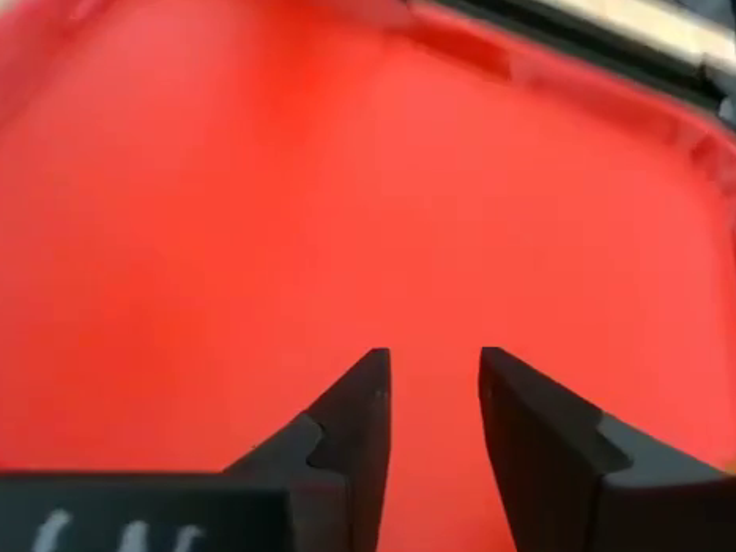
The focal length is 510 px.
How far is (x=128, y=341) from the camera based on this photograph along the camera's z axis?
0.21m

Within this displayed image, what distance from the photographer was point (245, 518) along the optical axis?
0.117 ft

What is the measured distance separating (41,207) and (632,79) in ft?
1.25

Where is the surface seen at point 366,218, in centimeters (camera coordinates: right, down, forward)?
(0.0, -2.9, 26.2)

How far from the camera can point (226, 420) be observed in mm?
198

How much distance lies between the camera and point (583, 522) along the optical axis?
0.06m

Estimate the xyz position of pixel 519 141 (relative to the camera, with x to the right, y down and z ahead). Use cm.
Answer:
(9.5, -8.4, 31.7)

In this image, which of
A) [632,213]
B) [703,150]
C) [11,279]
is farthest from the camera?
[703,150]

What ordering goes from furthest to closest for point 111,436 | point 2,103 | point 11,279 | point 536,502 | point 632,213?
point 632,213 > point 2,103 > point 11,279 > point 111,436 > point 536,502

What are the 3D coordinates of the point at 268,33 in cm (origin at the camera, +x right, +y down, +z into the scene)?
(-6.2, -15.1, 32.0)

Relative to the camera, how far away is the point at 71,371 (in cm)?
19.7

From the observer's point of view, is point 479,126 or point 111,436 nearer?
point 111,436

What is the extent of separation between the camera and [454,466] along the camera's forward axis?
0.678 feet

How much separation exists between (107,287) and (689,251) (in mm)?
314

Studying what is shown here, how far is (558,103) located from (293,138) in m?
0.19

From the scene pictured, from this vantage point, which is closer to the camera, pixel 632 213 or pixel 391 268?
pixel 391 268

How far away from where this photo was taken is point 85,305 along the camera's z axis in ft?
0.69

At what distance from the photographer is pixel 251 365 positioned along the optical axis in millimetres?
212

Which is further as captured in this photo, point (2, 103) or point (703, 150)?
point (703, 150)

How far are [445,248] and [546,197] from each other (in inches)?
3.13

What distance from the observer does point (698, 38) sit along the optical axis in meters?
0.42

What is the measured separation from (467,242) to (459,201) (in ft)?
0.09

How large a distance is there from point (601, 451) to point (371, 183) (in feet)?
0.74
